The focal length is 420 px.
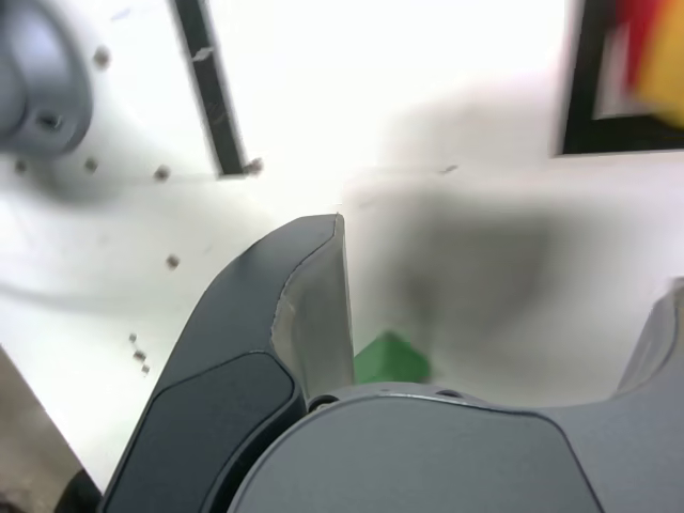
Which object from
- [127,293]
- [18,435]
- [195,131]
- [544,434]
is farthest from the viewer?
[18,435]

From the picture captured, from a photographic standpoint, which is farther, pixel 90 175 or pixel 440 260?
pixel 90 175

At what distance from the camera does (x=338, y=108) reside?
0.723 ft

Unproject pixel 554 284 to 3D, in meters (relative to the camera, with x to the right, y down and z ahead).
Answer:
(0.128, 0.016, 0.246)

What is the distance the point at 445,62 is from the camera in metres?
0.199

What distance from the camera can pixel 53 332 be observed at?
1.223ft

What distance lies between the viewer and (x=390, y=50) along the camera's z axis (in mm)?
201

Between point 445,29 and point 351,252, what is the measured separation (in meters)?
0.133

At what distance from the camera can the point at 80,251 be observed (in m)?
0.314

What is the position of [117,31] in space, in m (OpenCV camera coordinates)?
(-0.120, -0.122, 0.223)

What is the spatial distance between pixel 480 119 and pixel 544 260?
0.299 feet

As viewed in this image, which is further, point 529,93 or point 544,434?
point 529,93

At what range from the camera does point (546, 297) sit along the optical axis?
0.826ft

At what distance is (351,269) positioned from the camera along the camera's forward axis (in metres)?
0.272

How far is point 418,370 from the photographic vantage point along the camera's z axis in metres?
0.293

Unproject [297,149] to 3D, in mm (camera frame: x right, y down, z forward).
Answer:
(-23, -61, 237)

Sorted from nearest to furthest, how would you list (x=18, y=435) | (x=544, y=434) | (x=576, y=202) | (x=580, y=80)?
(x=544, y=434), (x=580, y=80), (x=576, y=202), (x=18, y=435)

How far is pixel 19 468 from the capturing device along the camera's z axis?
2227 millimetres

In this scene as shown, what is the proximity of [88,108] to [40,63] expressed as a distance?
30 millimetres

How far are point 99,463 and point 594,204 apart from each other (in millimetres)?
560

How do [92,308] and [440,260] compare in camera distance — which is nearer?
[440,260]

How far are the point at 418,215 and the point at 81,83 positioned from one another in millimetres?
208

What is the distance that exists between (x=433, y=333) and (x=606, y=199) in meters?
0.131
